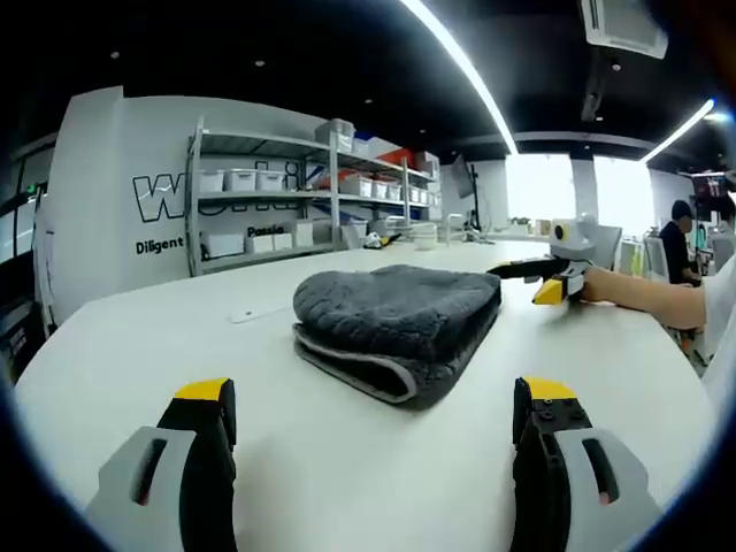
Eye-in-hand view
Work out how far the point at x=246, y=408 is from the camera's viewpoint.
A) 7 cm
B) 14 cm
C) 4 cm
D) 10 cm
B
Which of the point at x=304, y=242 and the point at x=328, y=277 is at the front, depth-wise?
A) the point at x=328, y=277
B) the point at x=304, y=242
A
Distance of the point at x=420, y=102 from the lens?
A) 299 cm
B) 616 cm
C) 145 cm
A
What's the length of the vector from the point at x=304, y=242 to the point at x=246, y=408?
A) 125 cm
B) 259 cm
B
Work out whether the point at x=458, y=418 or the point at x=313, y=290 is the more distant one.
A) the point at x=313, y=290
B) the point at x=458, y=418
A
